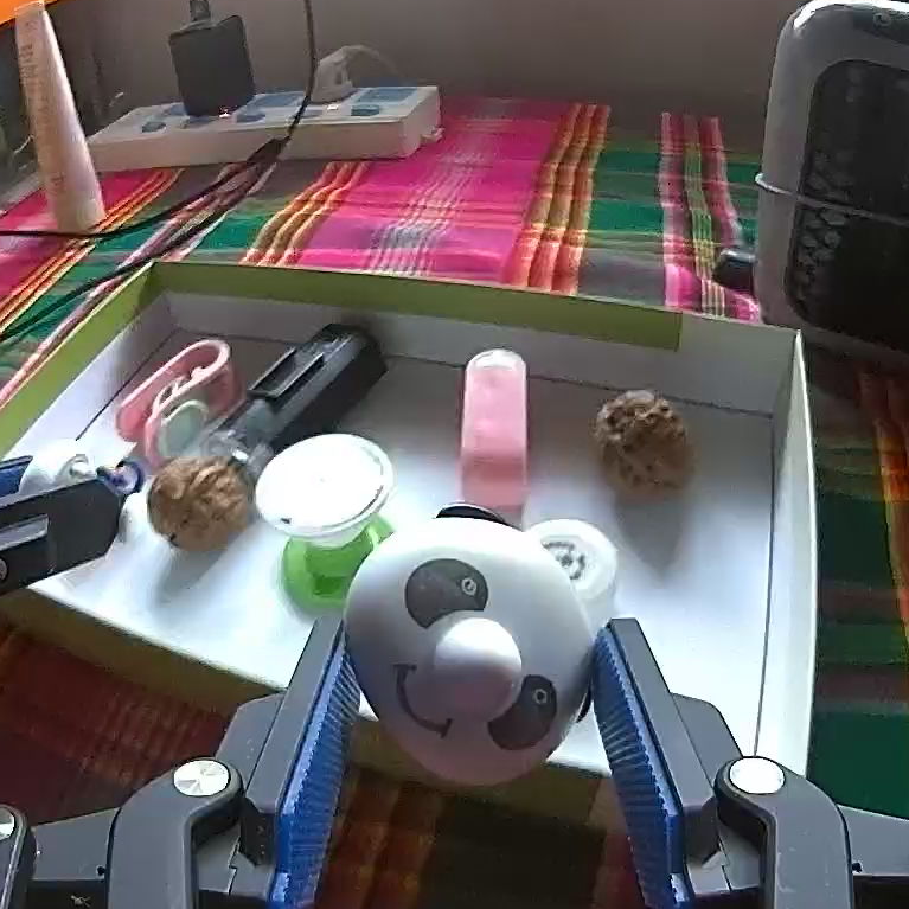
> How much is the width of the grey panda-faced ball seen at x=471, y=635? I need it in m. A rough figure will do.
0.04
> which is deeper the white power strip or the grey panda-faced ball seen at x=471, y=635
white power strip
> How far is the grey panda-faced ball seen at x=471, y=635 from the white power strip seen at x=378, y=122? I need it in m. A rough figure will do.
0.37
